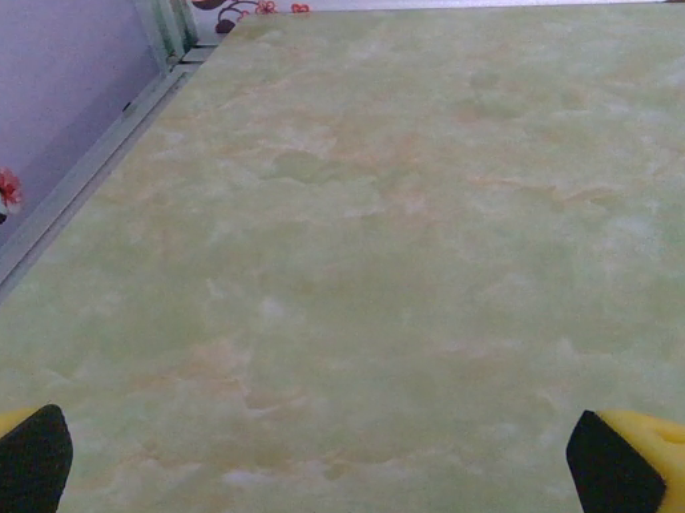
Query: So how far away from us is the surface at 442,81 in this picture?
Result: It's roughly 0.34 meters from the lens.
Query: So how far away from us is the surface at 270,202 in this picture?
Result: It's roughly 0.27 meters from the lens.
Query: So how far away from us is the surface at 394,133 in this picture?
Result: It's roughly 0.30 meters from the lens.
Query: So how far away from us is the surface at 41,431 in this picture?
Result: It's roughly 0.08 meters from the lens.
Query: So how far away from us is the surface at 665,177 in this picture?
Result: It's roughly 0.25 meters from the lens.
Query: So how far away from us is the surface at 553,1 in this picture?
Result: It's roughly 0.40 meters from the lens.
